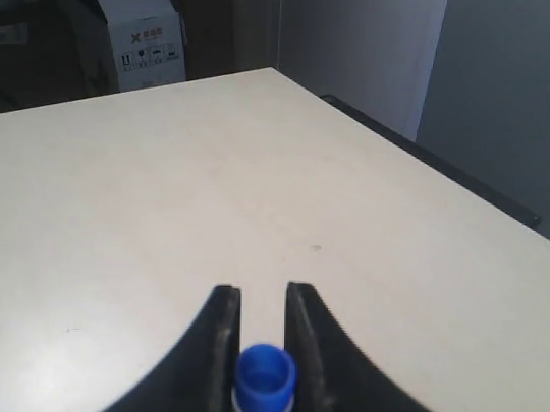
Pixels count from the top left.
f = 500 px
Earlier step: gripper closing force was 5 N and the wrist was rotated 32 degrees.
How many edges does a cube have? 12 edges
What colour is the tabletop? The tabletop is pale beige.
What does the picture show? A dark two-fingered gripper is around a small blue-topped object above a pale, mostly empty tabletop, with a box in the background.
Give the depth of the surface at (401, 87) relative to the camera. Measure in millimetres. About 1018 millimeters.
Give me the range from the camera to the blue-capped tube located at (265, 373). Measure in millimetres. About 100 millimeters.
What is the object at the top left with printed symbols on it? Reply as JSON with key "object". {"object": "cardboard box"}
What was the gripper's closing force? 5 N
